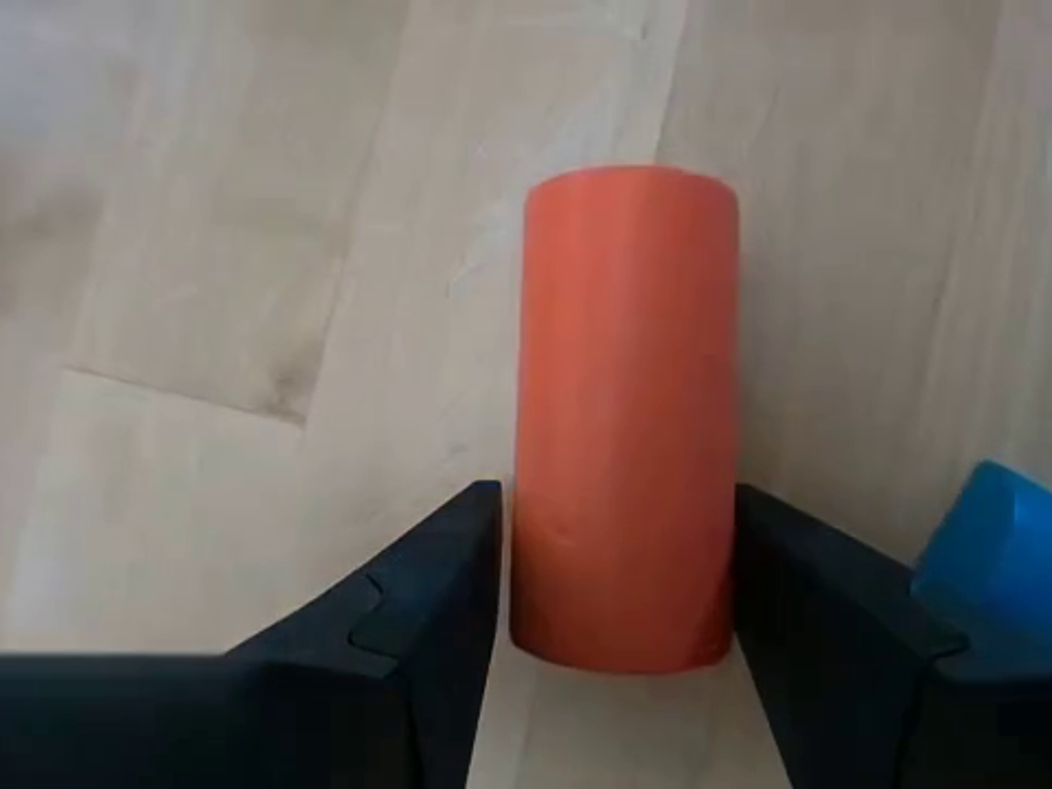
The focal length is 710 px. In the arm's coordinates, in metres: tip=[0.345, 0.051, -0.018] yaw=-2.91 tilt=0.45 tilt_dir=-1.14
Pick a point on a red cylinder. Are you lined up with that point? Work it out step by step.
Red cylinder: pixel (623, 349)
Where the gripper would land: (612, 525)
Offset right in the picture ≈ 0.001 m
Offset up in the picture ≈ 0.022 m
Picture right, in the arm's axes = (cos(yaw), sin(yaw)) = (cos(-2.91), sin(-2.91)) = (-0.973, -0.230)
Picture up, in the arm's axes = (-sin(yaw), cos(yaw)) = (0.230, -0.973)
Move = offset right * picture right + offset up * picture up = 0.001 * (-0.973, -0.230) + 0.022 * (0.230, -0.973) = (0.004, -0.022) m
New position = tip + move = (0.345, 0.051) + (0.004, -0.022) = (0.349, 0.029) m
Length of the move = sqrt(0.004^2 + (-0.022)^2) = 0.022 m
Lined up (within 0.02 m)? 0.022 >= 0.02, so no
